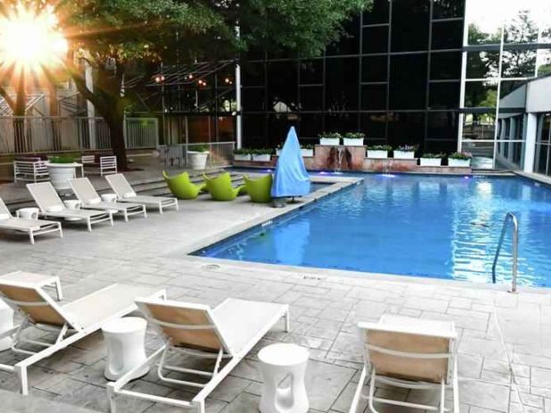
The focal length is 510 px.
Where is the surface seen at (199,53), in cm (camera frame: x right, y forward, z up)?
(-236, 1611, 479)

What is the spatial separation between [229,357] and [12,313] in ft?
6.48

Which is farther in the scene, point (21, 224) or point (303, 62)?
point (303, 62)

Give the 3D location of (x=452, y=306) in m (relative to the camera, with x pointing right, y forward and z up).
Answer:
(1.87, 5.42, -1.06)

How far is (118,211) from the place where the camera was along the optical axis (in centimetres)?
1103

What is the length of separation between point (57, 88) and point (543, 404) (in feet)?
85.2

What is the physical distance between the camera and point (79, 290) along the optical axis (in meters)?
6.08

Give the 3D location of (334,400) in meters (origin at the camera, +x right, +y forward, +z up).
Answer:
(0.42, 3.59, -1.35)

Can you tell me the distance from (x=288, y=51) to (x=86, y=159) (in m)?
7.94

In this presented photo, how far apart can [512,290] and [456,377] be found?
9.26 feet

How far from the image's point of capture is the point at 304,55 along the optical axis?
1741 centimetres

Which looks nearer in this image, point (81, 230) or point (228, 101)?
point (81, 230)

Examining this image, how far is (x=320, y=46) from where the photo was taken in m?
16.6

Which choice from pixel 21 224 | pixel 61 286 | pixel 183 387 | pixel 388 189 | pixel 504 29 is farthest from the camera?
pixel 504 29

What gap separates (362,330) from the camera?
10.5ft

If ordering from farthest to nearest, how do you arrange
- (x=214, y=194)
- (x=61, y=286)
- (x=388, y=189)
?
(x=388, y=189), (x=214, y=194), (x=61, y=286)

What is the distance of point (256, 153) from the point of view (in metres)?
23.6

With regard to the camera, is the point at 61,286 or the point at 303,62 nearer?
the point at 61,286

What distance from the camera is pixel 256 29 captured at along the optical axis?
1449cm

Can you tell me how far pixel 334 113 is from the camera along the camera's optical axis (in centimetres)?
2476

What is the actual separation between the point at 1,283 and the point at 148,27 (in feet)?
31.7

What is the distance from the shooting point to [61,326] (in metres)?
4.22

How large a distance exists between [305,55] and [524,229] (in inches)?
376
